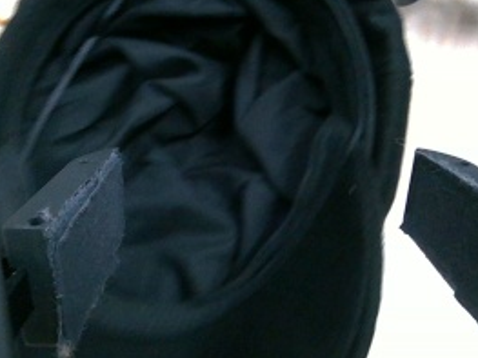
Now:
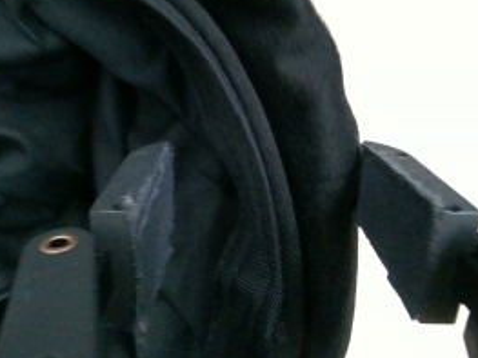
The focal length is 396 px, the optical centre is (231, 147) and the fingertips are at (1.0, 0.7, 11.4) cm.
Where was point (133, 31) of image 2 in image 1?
[287, 10]
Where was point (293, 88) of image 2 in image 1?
[376, 30]
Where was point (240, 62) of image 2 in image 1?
[354, 16]
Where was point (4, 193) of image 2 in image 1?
[178, 98]
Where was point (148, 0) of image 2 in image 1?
out of view
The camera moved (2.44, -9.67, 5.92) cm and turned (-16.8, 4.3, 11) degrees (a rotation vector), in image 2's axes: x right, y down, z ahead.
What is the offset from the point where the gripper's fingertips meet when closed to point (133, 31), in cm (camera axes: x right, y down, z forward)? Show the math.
Match in image 1: (287, 10)
Lens distortion: small
With the camera's turn undone = (287, 10) rotated by (16.8, -4.3, -11) degrees = (220, -145)
Parallax in y = -145 - 31 = -176 px
Pixels from centre = -145 - 147 = -292 px
Depth = (focal length × move down - pixels from centre × move ahead) / parallax = (396 × (-9.67) - (-292) × 5.92) / (-176) = (-3829.32 - (-1728.64)) / (-176) = -2100.68 / (-176) = 11.9 cm
Right of the camera = (x - centre x) × depth / focal length = (133 - 231) × 11.9 / 396 = -2.9 cm
Down from the camera = (y - centre y) × depth / focal length = (31 - 147) × 11.9 / 396 = -3.5 cm
From the fingertips = (right, down, depth) - fingertips = (-2.9, -3.5, 11.9) - (1.0, 0.7, 11.4) = (-3.9, -4.2, 0.5) cm
Between the fingers? no
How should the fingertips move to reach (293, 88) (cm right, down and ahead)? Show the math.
Match in image 1: (376, 30)
Lens distortion: small
With the camera's turn undone = (376, 30) rotated by (16.8, -4.3, -11) degrees = (323, -135)
Parallax in y = -135 - 88 = -223 px
Pixels from centre = -135 - 147 = -282 px
Depth = (focal length × move down - pixels from centre × move ahead) / parallax = (396 × (-9.67) - (-282) × 5.92) / (-223) = (-3829.32 - (-1669.44)) / (-223) = -2159.88 / (-223) = 9.7 cm
Right of the camera = (x - centre x) × depth / focal length = (293 - 231) × 9.7 / 396 = 1.5 cm
Down from the camera = (y - centre y) × depth / focal length = (88 - 147) × 9.7 / 396 = -1.4 cm
From the fingertips = (right, down, depth) - fingertips = (1.5, -1.4, 9.7) - (1.0, 0.7, 11.4) = (0.5, -2.1, -1.7) cm
Between the fingers? no
